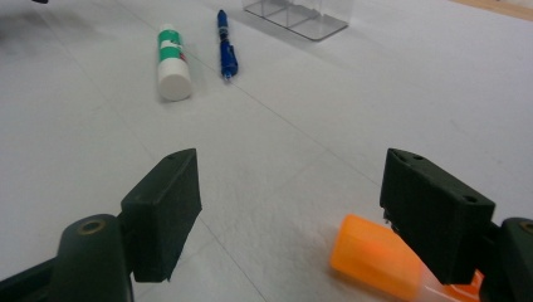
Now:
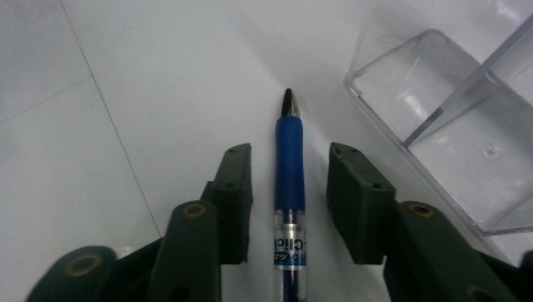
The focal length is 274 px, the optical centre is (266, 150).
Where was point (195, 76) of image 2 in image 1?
[184, 14]
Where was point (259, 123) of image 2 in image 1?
[211, 20]
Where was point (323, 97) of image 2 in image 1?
[234, 13]
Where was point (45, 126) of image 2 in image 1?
[121, 30]
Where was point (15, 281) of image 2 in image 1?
[120, 59]
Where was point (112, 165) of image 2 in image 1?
[153, 34]
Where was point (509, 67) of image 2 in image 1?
[296, 0]
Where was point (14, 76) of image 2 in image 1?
[103, 22]
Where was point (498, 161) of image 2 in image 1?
[293, 18]
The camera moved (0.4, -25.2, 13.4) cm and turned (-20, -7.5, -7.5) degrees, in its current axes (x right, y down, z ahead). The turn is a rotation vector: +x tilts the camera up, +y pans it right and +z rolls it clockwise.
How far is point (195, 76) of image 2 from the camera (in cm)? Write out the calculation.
In image 1: (184, 14)
Lens distortion: small
With the camera's turn undone = (184, 14) rotated by (20, 7.5, 7.5) degrees = (234, -141)
Shift in y = -141 − 76 = -217 px
Pixels from centre = -141 − 150 = -291 px
Depth = (focal length × move down − pixels from centre × move ahead) / shift = (274 × (-25.2) − (-291) × 13.4) / (-217) = (-6904.8 − (-3899.4)) / (-217) = -3005.4 / (-217) = 13.8 cm
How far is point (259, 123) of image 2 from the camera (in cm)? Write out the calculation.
In image 1: (211, 20)
Lens distortion: small
With the camera's turn undone = (211, 20) rotated by (20, 7.5, 7.5) degrees = (267, -130)
Shift in y = -130 − 123 = -253 px
Pixels from centre = -130 − 150 = -280 px
Depth = (focal length × move down − pixels from centre × move ahead) / shift = (274 × (-25.2) − (-280) × 13.4) / (-253) = (-6904.8 − (-3752)) / (-253) = -3152.8 / (-253) = 12.5 cm
